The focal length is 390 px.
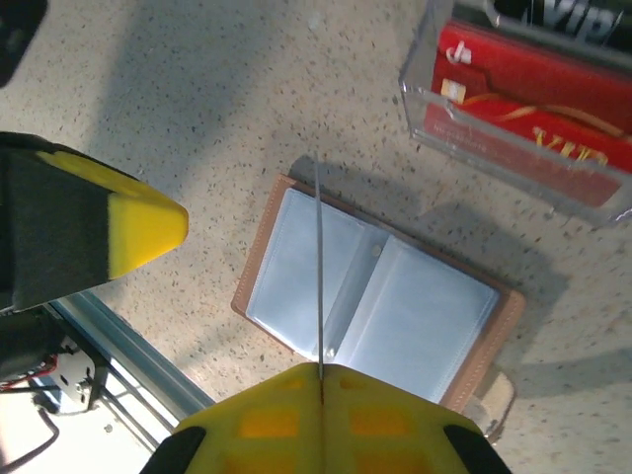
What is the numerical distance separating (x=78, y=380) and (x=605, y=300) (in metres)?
0.45

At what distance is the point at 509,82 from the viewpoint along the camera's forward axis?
0.15 m

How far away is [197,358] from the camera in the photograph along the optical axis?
31.2 cm

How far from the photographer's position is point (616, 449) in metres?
0.18

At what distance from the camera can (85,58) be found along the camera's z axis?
34.4cm

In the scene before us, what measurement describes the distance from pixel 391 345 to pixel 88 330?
32.7 cm

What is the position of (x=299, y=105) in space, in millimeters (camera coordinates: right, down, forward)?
(-11, -85, 240)

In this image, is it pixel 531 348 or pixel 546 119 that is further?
pixel 531 348

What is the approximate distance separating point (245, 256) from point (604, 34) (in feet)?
0.73

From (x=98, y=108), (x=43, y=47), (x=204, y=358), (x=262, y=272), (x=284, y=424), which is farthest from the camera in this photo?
(x=43, y=47)

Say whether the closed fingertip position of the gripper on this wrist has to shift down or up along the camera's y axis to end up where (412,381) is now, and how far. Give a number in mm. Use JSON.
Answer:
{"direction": "down", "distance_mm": 43}

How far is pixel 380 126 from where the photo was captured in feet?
0.71

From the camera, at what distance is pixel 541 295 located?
0.18 meters

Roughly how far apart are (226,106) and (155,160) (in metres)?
0.09

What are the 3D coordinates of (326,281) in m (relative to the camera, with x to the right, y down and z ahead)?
(0.005, 0.024, 0.231)

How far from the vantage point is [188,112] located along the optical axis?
289 mm

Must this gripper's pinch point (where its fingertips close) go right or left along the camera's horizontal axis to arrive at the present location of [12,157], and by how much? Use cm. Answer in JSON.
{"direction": "left", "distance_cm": 10.7}

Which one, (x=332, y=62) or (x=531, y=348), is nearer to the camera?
(x=531, y=348)

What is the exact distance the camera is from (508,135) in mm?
151

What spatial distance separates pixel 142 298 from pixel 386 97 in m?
0.26

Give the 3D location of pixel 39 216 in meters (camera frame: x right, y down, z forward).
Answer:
(-0.101, -0.009, 0.139)

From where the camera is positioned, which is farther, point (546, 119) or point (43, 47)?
point (43, 47)

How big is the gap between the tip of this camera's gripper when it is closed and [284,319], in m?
0.16

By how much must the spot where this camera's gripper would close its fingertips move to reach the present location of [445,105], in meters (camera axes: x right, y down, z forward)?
(0.051, -0.090, 0.064)

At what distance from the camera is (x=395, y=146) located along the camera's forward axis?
0.21 metres

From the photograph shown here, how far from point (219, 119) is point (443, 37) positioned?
0.560ft

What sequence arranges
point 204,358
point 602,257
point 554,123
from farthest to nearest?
1. point 204,358
2. point 602,257
3. point 554,123
